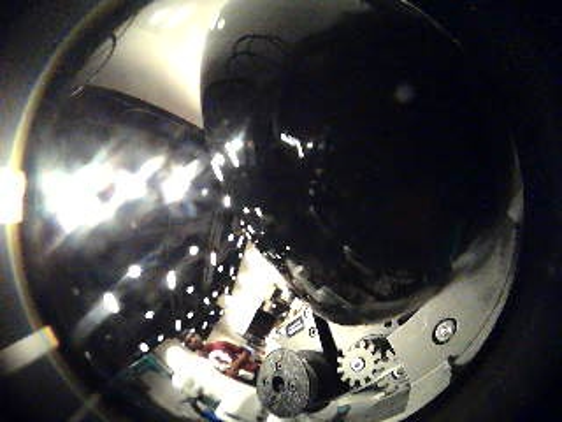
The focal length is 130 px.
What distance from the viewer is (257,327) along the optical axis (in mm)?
1591

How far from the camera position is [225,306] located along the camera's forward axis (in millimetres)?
5543

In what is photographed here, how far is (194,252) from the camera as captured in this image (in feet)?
11.055

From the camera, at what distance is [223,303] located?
558.2cm
